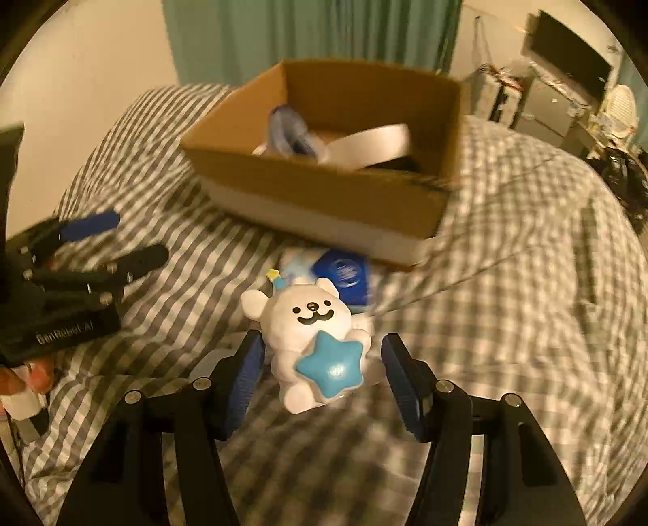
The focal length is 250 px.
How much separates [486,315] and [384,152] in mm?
154

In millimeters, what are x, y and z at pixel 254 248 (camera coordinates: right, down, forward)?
(-68, -23, 239)

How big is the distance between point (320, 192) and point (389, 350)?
105mm

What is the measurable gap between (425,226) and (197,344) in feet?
0.661

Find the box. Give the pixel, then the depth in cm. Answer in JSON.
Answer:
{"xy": [324, 194], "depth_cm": 15.6}

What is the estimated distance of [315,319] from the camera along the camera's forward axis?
110 millimetres

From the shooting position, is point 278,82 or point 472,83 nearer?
point 278,82

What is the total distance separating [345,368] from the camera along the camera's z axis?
9.7cm

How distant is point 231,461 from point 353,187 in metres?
0.173

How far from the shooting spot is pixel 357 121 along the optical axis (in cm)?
28.2

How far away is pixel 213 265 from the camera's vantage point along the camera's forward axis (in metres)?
0.224

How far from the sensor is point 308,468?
9.7 cm

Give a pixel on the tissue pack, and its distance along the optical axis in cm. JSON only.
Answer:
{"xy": [344, 275], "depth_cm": 19.6}

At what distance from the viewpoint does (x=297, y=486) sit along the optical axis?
3.46 inches

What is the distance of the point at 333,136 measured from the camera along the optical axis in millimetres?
298

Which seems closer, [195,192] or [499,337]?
[499,337]

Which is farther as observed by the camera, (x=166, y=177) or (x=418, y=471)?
(x=166, y=177)

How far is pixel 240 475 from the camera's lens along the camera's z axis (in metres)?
0.094

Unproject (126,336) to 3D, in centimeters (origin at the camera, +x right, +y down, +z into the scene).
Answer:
(-17.0, 5.5, 16.0)

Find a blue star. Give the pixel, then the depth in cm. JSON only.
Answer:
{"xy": [331, 365], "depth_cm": 9.6}
